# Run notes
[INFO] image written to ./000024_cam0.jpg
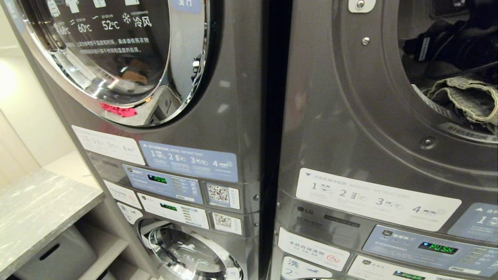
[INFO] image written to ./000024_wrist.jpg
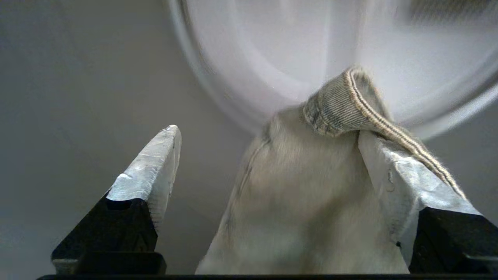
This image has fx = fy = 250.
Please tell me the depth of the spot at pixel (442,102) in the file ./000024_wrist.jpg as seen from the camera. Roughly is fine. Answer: approximately 50 centimeters
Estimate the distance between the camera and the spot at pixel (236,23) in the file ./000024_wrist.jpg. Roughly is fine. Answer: approximately 50 centimeters
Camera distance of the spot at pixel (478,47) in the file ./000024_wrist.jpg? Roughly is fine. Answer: approximately 44 centimeters
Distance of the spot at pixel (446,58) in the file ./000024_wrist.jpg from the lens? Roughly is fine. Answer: approximately 46 centimeters
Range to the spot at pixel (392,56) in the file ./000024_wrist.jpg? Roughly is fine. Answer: approximately 47 centimeters
